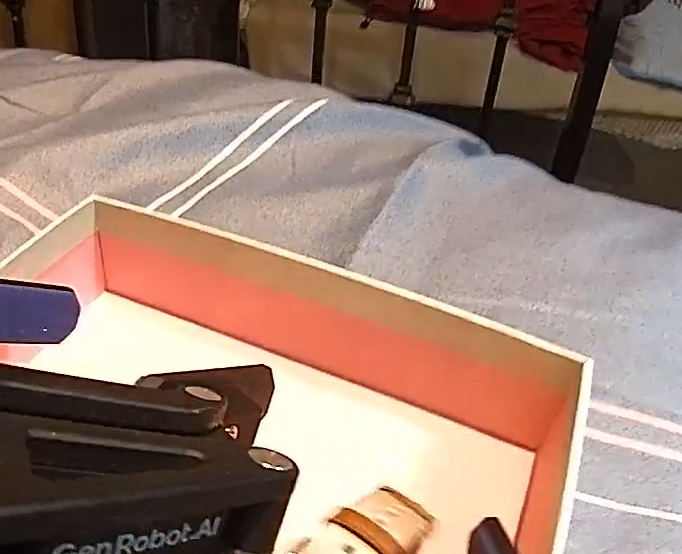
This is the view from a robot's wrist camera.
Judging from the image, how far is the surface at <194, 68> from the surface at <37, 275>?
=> 10.5 in
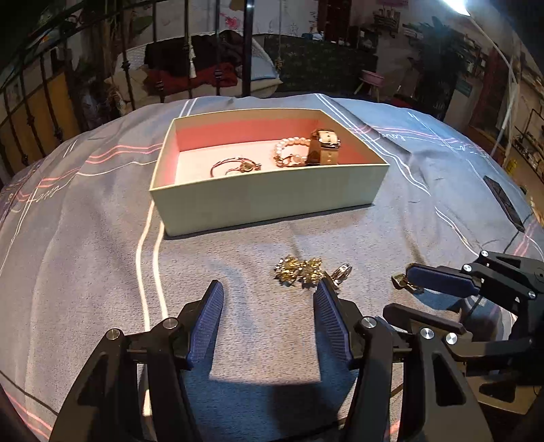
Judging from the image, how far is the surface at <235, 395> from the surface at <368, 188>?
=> 7.6 in
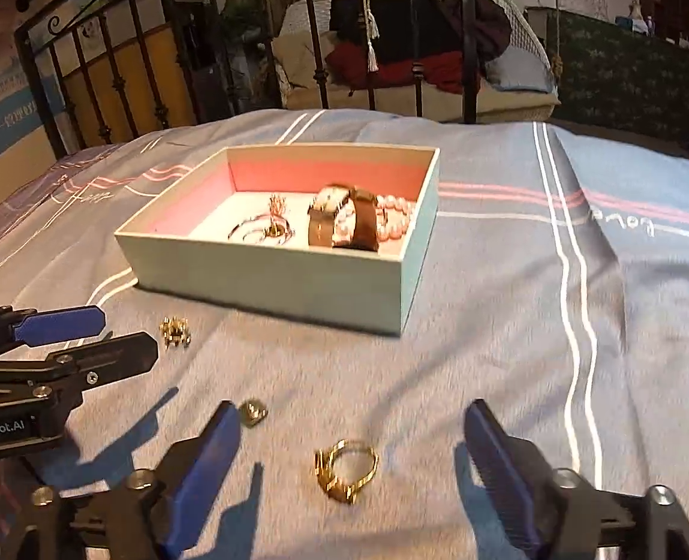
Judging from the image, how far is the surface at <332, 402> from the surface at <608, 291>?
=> 6.7 in
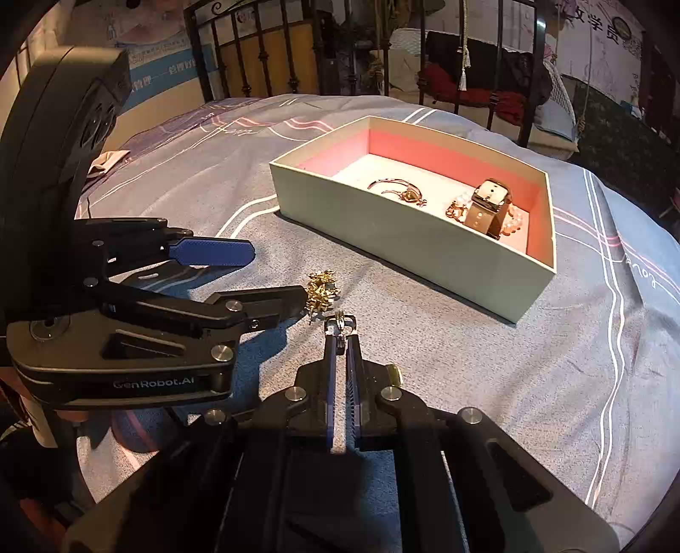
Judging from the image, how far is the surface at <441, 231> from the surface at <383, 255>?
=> 1.9 in
